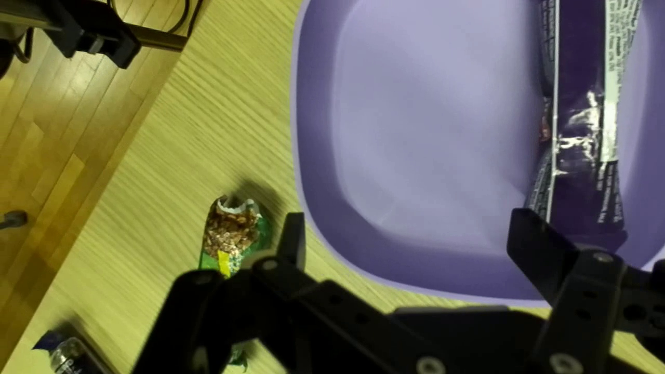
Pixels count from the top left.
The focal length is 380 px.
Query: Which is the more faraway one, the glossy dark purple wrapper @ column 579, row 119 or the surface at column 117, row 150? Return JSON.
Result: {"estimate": "surface at column 117, row 150"}
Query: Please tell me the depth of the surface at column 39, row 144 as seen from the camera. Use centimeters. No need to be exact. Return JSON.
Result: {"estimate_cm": 127}
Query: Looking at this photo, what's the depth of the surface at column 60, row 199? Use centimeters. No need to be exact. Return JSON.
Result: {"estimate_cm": 130}
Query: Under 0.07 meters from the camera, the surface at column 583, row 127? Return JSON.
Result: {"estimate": false}
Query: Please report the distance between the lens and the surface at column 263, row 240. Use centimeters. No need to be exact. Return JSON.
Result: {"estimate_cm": 24}
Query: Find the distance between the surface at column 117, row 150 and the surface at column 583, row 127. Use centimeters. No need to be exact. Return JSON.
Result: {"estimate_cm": 130}
